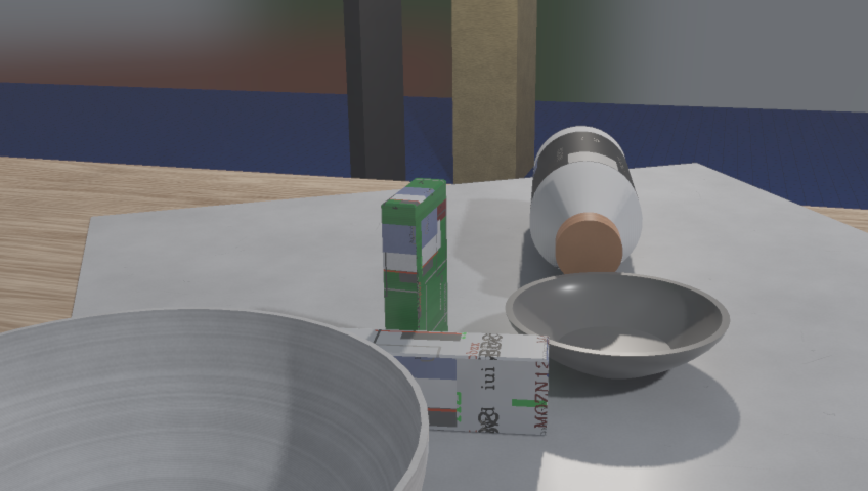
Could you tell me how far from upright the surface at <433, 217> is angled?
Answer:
0°
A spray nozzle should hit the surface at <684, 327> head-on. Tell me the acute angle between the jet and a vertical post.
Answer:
37°
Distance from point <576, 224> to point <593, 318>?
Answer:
44 mm
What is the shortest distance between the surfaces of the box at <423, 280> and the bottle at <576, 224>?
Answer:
65 mm
